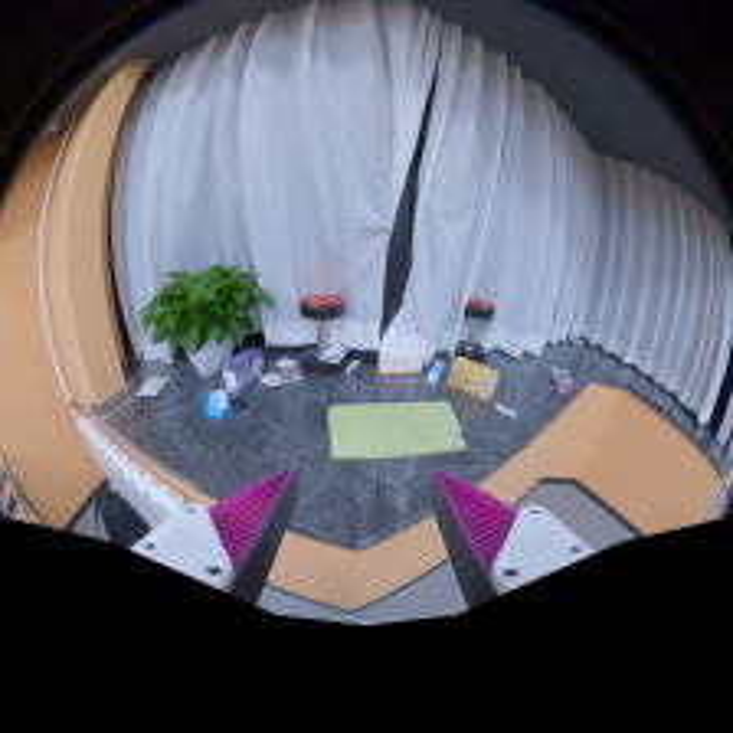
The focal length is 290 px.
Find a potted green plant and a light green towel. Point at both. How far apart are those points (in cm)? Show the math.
Potted green plant: at (207, 312), depth ≈ 78.8 cm
Light green towel: at (397, 430), depth ≈ 77.3 cm
Gap in the image plane ≈ 67.6 cm
Depth gap = 78.8 - 77.3 = 1.5 cm
Straight-line distance = √(gap in the image plane² + depth gap²) = √(67.6² + 1.5²) = 67.6 cm
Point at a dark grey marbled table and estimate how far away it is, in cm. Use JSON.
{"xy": [312, 485], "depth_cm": 60.4}
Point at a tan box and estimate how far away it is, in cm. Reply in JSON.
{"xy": [476, 377], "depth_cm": 95.8}
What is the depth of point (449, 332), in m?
1.177
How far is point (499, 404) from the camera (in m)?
0.943
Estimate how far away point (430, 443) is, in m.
0.734
